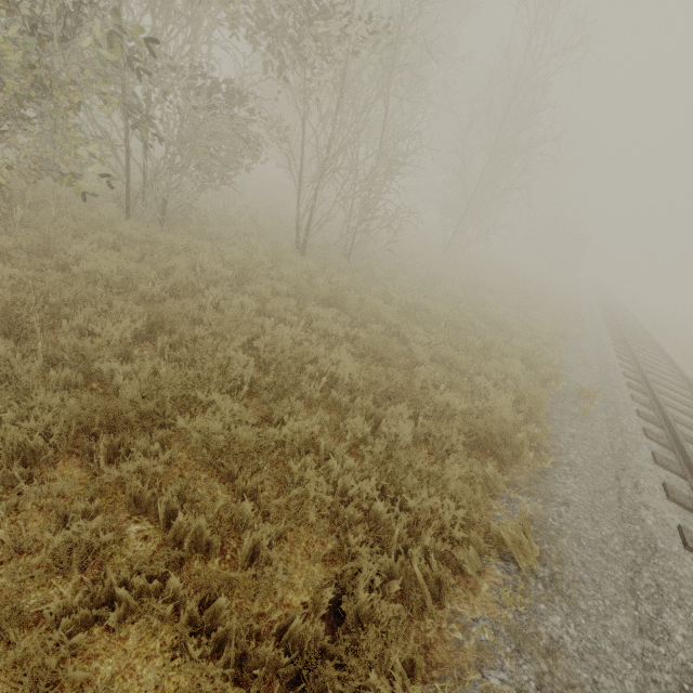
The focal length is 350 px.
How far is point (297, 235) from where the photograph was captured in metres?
11.3

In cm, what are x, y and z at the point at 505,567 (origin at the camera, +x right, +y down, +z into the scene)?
(153, 214, 334)

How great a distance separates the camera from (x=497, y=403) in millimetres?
5844

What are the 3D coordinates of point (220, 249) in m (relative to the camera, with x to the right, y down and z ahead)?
(-3.21, -2.47, 8.82)

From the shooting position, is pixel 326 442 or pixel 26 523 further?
pixel 326 442

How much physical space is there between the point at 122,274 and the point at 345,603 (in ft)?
19.7

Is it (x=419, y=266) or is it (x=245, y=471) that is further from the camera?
(x=419, y=266)

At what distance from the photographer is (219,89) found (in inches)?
362

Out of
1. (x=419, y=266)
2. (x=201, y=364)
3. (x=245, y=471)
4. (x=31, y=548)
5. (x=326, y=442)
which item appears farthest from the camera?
(x=419, y=266)

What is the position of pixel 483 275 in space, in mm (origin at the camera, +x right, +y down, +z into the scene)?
(7591, -3931, 19203)

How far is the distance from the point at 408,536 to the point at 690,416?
8823 millimetres

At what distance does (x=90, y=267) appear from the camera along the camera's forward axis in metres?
5.43

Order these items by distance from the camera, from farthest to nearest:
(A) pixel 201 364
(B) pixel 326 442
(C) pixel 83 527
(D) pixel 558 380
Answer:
(D) pixel 558 380 > (A) pixel 201 364 > (B) pixel 326 442 > (C) pixel 83 527

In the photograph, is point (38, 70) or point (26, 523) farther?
point (38, 70)

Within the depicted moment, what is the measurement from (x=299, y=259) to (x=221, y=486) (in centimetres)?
724

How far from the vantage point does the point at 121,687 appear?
6.94ft

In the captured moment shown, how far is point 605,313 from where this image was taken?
1991 cm

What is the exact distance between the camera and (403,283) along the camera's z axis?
11883 millimetres

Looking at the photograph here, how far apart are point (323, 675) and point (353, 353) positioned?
491cm

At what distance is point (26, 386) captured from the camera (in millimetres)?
3609

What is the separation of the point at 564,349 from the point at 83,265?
41.0 feet

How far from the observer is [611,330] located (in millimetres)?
15188
